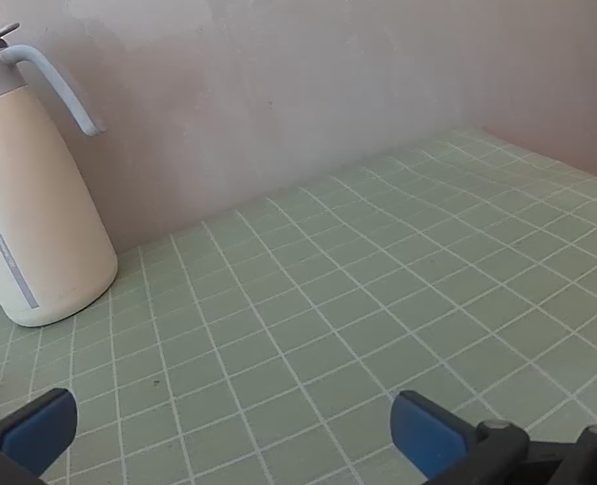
lens-to-pixel (x=480, y=281) distance: 30 cm
depth at pixel (x=558, y=44): 62 cm
range to pixel (x=509, y=124): 63 cm
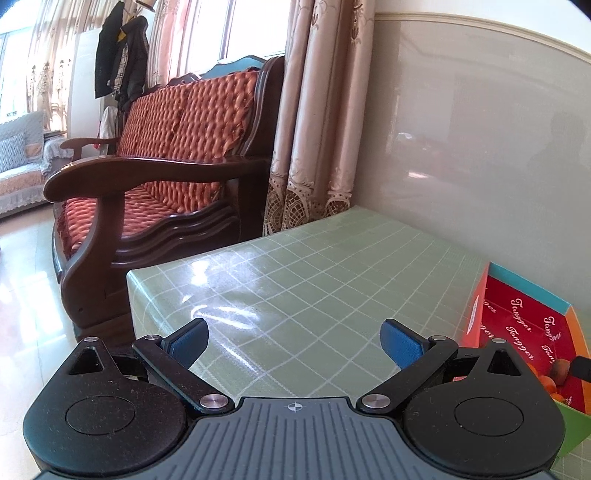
lens-to-pixel (x=252, y=122) distance: 67 cm
depth at pixel (x=234, y=106): 69 cm
range to pixel (x=380, y=310): 28 cm
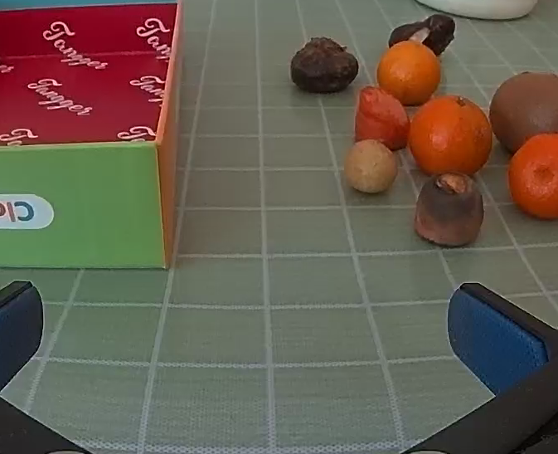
lens-to-pixel (x=363, y=313) distance: 22 cm
depth at pixel (x=472, y=424): 7 cm
range to pixel (x=200, y=13): 47 cm
